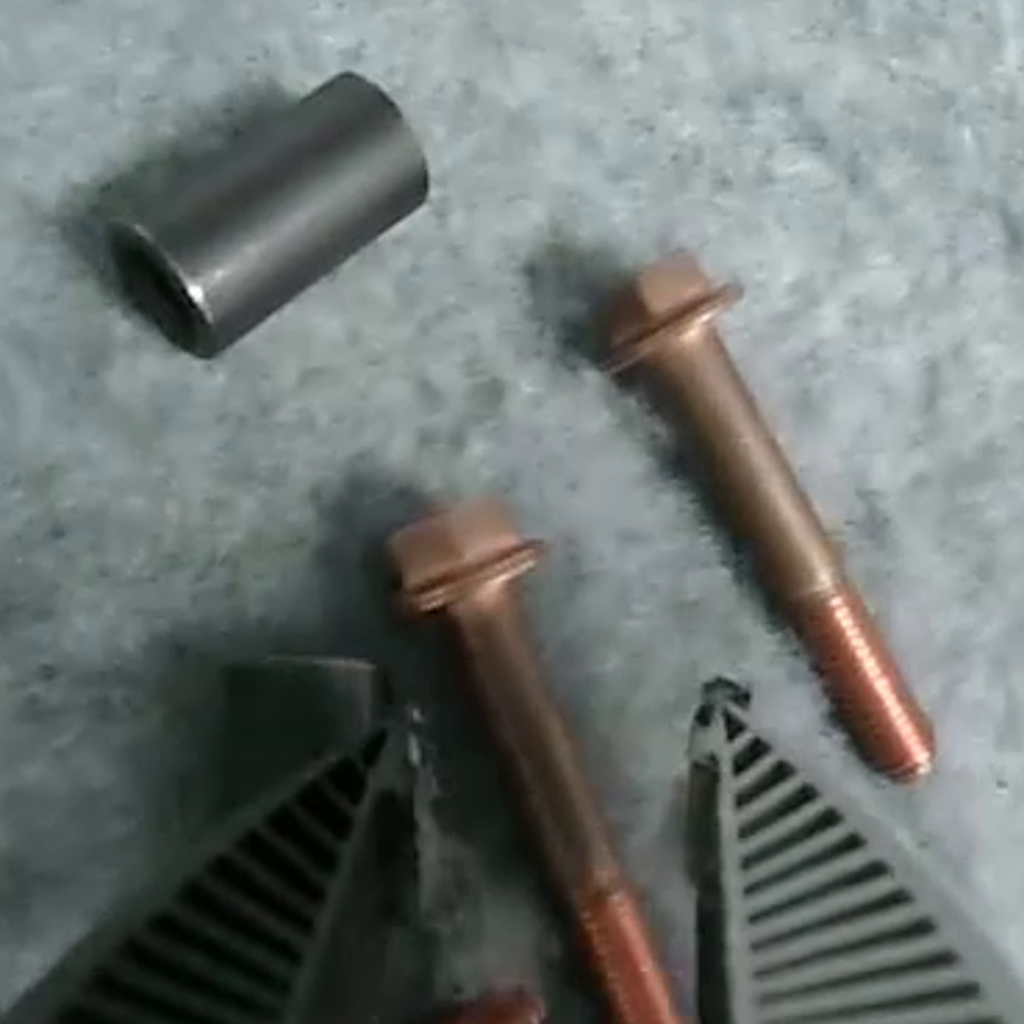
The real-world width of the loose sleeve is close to 1.9 cm.
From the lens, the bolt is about 14.2 cm away.
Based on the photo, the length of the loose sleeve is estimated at 3.7 cm.
